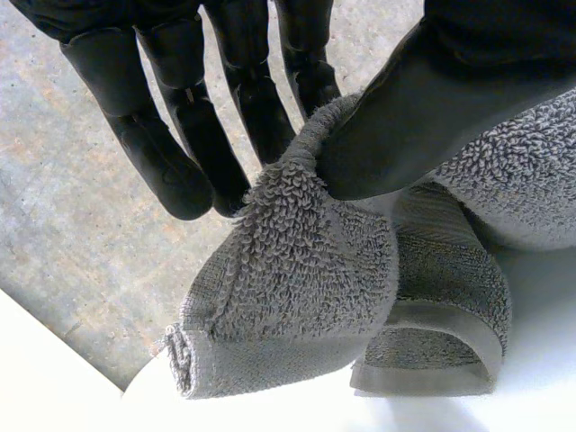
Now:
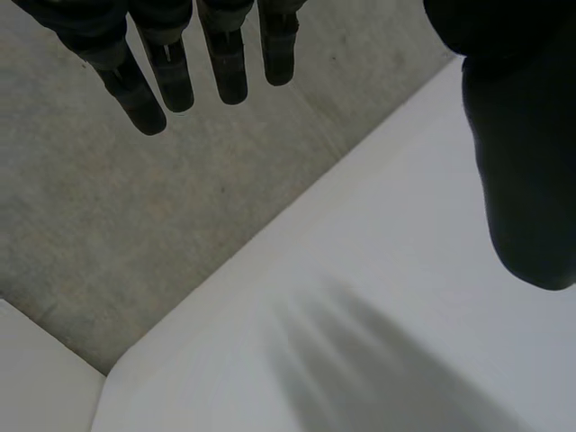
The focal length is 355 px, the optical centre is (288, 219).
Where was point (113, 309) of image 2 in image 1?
[132, 327]
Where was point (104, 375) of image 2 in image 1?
[122, 391]
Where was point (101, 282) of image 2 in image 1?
[121, 302]
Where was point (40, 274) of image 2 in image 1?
[66, 294]
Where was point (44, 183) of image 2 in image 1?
[73, 211]
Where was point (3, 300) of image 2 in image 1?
[33, 318]
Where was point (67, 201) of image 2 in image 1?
[93, 227]
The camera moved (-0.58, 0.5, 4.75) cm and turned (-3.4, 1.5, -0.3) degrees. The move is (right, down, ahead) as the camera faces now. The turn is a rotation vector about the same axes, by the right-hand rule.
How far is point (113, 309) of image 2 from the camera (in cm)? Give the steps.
Match in image 1: (132, 327)
Lens distortion: small
Without the rotation = (132, 327) rotated by (3.4, -1.5, 0.3) degrees = (123, 305)
Shift in x = 123 - 113 = 10 px
Pixels from centre = 123 - 288 = -165 px
Depth = (focal length × move right - pixels from centre × move ahead) / shift = (355 × (-0.58) - (-165) × 4.75) / 10 = (-205.9 - (-783.75)) / 10 = 577.85 / 10 = 57.8 cm
